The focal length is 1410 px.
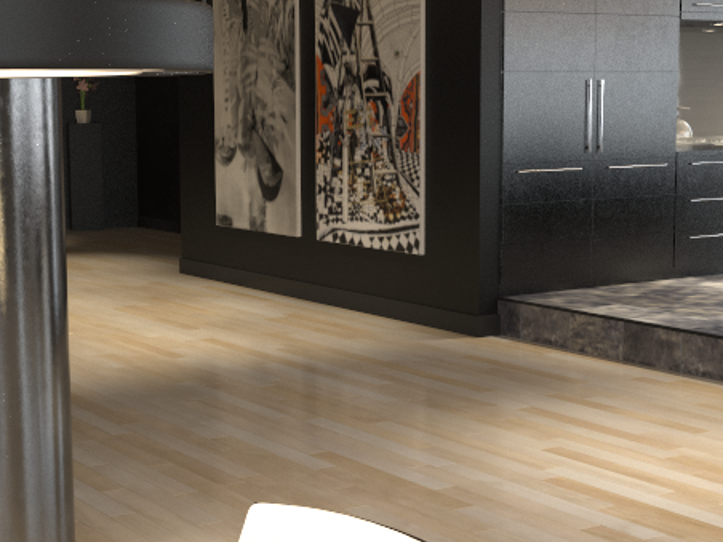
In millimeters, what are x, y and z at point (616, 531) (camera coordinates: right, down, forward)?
(816, 837, 4572)

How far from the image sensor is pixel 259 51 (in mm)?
9988

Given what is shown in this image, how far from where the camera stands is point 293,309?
9.35 metres

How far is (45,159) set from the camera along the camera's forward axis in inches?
152

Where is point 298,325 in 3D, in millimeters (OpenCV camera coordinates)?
(-392, 336, 8696)

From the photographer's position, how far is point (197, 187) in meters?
11.0

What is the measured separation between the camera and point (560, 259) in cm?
853

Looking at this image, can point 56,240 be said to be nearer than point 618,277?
Yes

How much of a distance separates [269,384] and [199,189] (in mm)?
4320

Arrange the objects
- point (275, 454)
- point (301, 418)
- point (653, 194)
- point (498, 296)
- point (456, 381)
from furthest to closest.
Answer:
point (653, 194), point (498, 296), point (456, 381), point (301, 418), point (275, 454)

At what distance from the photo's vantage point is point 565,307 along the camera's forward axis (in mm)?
7898

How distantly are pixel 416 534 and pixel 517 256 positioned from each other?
4.00m

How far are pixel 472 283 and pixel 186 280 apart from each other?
326 centimetres

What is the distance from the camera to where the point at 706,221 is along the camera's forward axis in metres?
9.22

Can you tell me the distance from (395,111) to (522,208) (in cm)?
103

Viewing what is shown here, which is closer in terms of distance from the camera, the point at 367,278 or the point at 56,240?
the point at 56,240

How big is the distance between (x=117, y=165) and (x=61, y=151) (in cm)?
1151

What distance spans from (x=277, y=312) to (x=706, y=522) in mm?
4861

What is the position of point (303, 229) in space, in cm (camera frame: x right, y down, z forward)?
(-41, -29, 975)

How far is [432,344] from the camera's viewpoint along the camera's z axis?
8.01 m

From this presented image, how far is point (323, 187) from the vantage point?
371 inches

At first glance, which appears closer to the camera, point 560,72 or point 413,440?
point 413,440

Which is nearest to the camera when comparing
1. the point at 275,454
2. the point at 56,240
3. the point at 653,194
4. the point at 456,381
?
the point at 56,240
